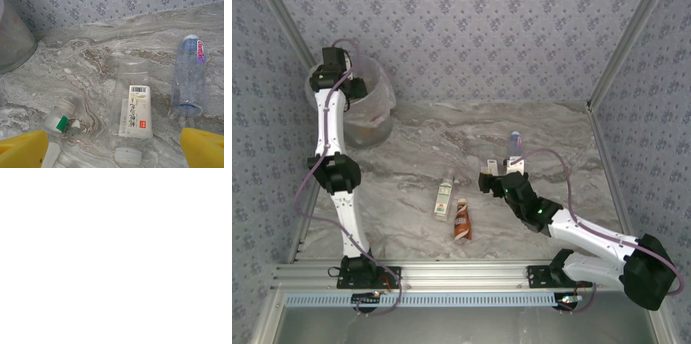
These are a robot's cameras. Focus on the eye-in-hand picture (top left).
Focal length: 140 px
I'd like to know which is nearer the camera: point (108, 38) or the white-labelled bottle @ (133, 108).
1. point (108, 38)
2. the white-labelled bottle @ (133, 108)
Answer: 2
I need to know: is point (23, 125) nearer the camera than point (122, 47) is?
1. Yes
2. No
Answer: 1
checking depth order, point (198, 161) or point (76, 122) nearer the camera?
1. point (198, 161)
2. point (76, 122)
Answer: 1
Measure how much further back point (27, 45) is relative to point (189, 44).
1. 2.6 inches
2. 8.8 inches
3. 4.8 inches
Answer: 2
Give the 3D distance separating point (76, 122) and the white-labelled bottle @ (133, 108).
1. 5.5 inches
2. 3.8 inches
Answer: 1
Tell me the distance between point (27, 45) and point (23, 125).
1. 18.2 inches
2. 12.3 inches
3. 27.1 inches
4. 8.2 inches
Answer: 2
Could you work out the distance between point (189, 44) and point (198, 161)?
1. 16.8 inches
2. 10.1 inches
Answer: 2
